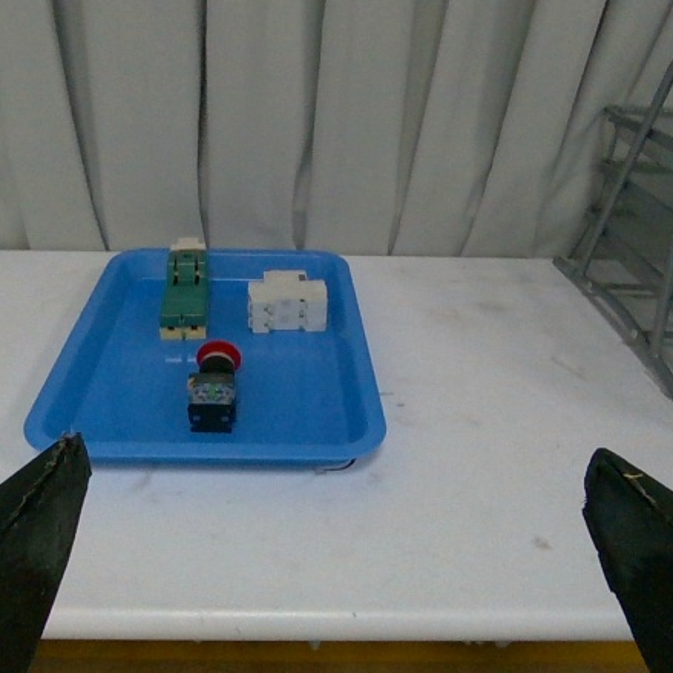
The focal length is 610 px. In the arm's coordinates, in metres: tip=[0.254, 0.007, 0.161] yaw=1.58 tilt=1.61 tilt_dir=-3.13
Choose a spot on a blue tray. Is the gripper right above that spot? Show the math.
Blue tray: pixel (111, 399)
Going straight down, the gripper lands: below the picture
Error right in the picture: about -0.137 m
Error up in the picture: about 0.340 m
Picture right, in the arm's axes = (cos(yaw), sin(yaw)) = (cos(1.58), sin(1.58)) = (-0.009, 1.000)
Picture up, in the arm's axes = (-sin(yaw), cos(yaw)) = (-1.000, -0.009)
Move = error right * picture right + error up * picture up = -0.137 * (-0.009, 1.000) + 0.340 * (-1.000, -0.009) = (-0.339, -0.140) m
Target = tip + move = (0.254, 0.007) + (-0.339, -0.140) = (-0.085, -0.133) m
Length of the move = sqrt((-0.339)^2 + (-0.140)^2) = 0.367 m
Lined up (within 0.02 m)? 0.367 >= 0.02, so no
